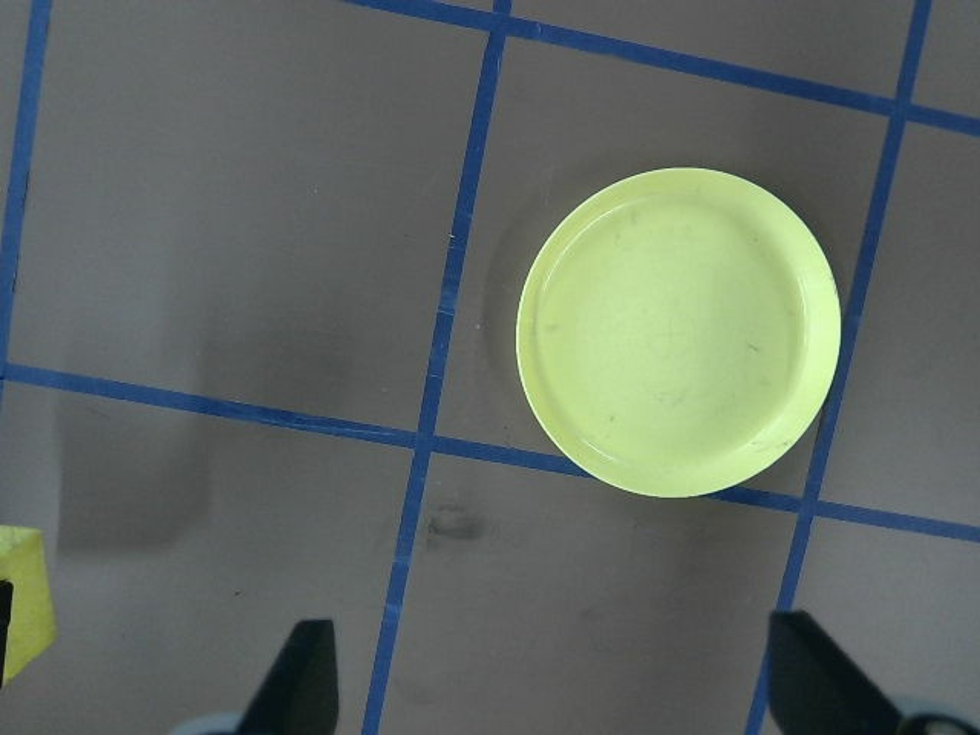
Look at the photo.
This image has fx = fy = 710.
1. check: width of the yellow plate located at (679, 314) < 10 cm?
no
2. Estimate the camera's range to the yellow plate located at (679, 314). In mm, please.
410 mm
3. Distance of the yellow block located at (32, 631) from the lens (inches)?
14.1 in
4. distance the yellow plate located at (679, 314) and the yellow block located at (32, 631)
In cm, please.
38.3 cm
